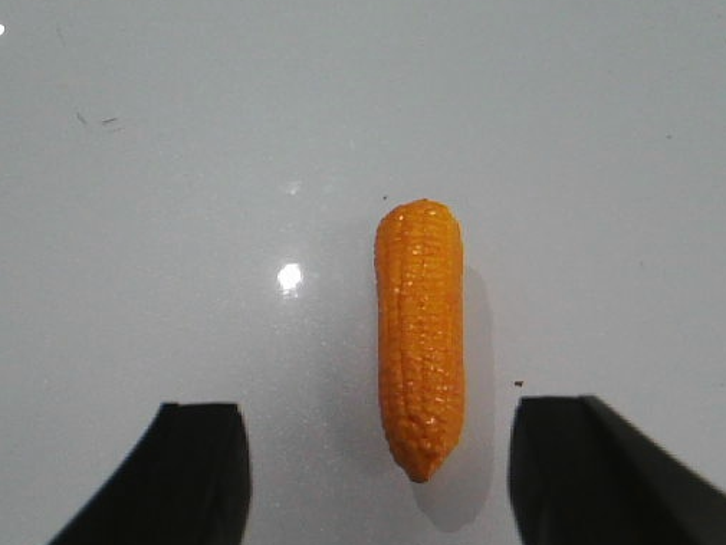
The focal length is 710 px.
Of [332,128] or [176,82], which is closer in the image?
[332,128]

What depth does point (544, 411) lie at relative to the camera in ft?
0.351

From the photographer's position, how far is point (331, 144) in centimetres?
43.5

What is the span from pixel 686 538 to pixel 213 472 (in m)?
0.057

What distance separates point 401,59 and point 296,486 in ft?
0.905

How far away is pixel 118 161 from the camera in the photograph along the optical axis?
45.5 cm

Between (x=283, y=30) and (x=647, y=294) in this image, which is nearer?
(x=647, y=294)

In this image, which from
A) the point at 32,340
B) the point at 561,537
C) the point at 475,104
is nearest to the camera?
the point at 561,537

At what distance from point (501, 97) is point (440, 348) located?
0.190 m

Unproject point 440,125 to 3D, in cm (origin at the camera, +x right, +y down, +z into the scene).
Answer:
(4.7, -8.9, 43.0)

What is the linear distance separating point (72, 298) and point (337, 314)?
0.508ft

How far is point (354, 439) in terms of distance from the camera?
345 millimetres

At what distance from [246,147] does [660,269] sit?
0.826ft

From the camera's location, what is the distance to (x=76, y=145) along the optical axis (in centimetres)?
46.7

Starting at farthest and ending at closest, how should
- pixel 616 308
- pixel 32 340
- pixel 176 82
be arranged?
pixel 176 82
pixel 32 340
pixel 616 308

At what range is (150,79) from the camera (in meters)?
0.487

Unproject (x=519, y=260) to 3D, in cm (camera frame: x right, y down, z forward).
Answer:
(8.3, -0.6, 37.7)

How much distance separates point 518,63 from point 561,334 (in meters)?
0.185

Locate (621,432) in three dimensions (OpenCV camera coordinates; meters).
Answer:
(0.035, 0.022, 0.098)

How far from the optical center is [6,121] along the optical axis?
0.489 m

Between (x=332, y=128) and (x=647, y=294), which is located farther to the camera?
(x=332, y=128)

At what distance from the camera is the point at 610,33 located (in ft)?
1.457

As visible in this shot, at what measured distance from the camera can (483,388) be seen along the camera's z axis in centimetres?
34.8
